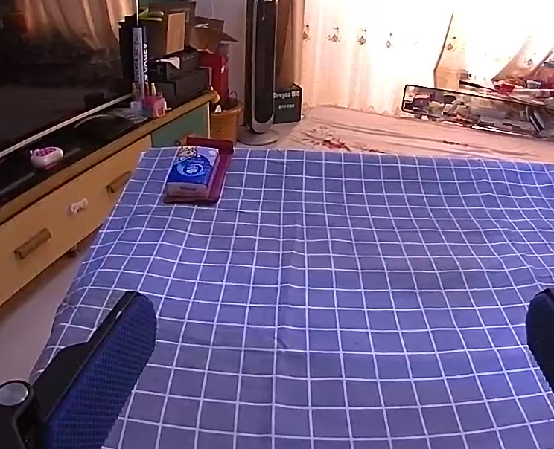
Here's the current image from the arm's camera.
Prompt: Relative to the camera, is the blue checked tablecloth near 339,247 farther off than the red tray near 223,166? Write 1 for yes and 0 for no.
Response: 0

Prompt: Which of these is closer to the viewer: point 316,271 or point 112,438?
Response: Point 112,438.

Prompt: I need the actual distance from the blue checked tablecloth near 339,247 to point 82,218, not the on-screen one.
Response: 1.377m.

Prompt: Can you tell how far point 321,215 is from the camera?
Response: 0.532m.

